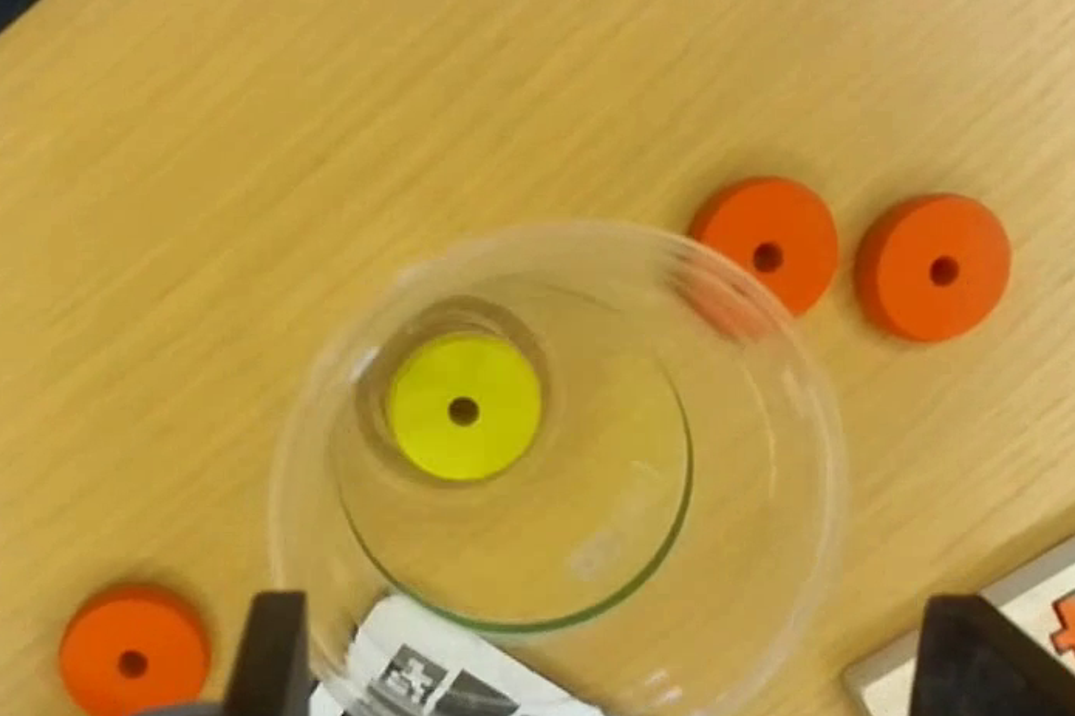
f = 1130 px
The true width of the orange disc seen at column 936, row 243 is 3.9 centimetres.
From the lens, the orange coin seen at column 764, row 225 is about 27.5 centimetres away.
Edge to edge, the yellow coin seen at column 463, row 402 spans 3.8 centimetres.
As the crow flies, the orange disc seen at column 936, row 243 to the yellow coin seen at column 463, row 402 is 12.4 centimetres.
